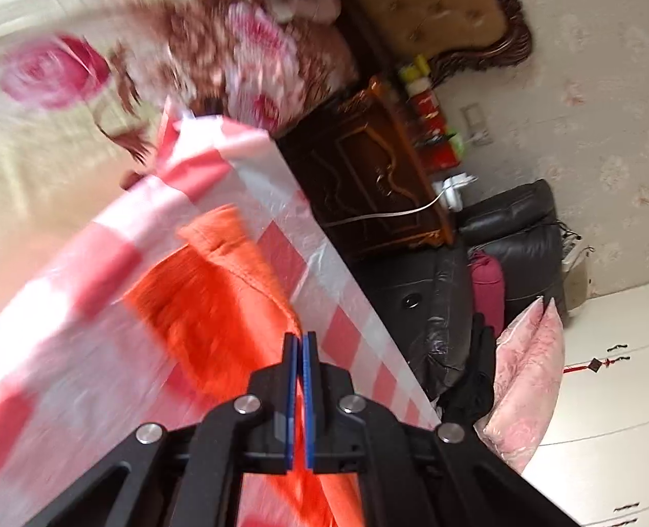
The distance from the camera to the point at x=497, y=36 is 76 centimetres.
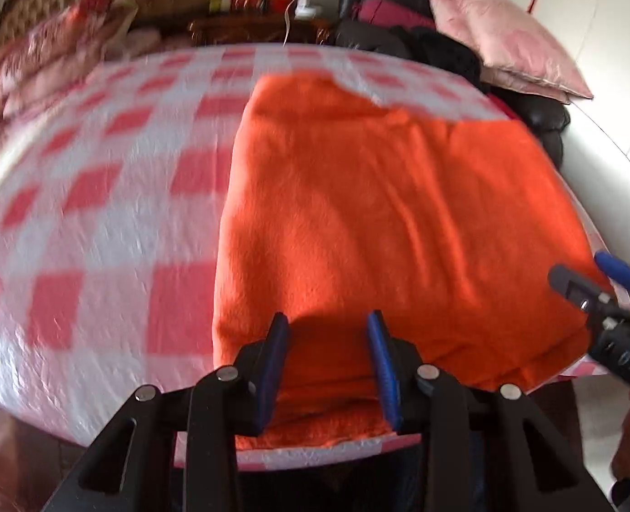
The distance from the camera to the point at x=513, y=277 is 15 centimetres.
